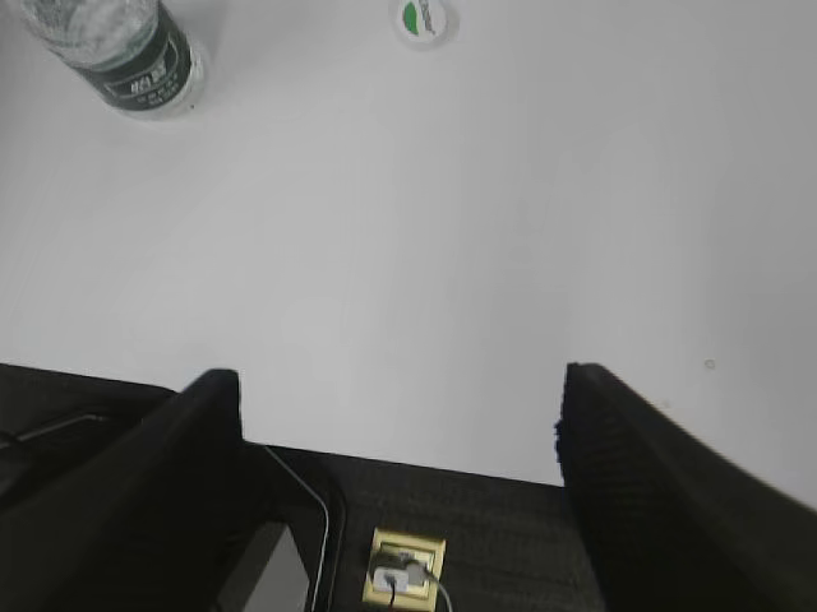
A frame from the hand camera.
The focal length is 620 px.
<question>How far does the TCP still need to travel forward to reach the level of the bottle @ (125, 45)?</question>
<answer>22.2 centimetres</answer>
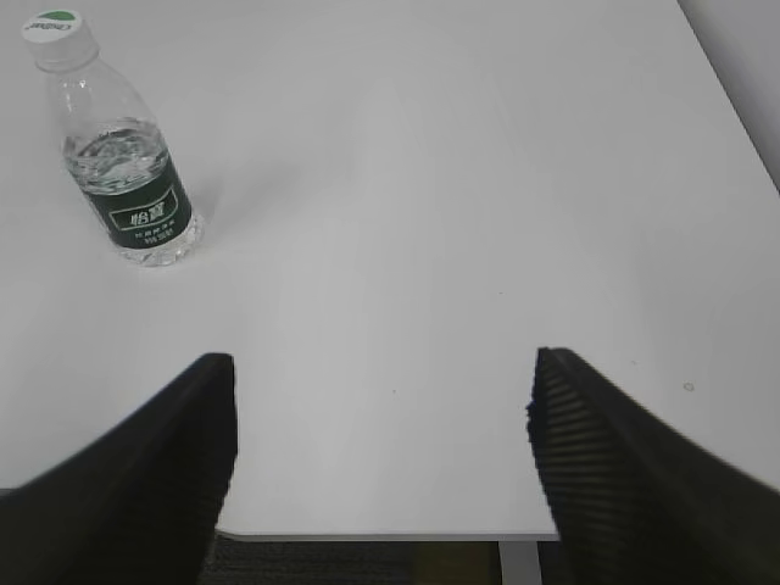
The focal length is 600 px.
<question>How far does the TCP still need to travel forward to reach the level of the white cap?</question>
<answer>23.2 centimetres</answer>
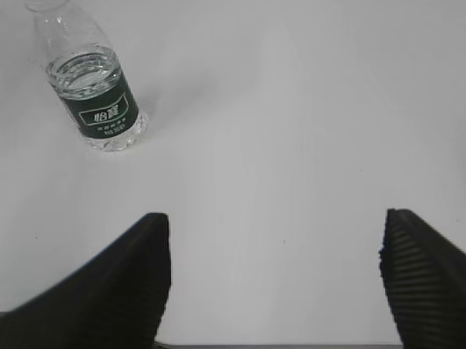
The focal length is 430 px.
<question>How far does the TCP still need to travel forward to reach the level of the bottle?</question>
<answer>25.6 centimetres</answer>
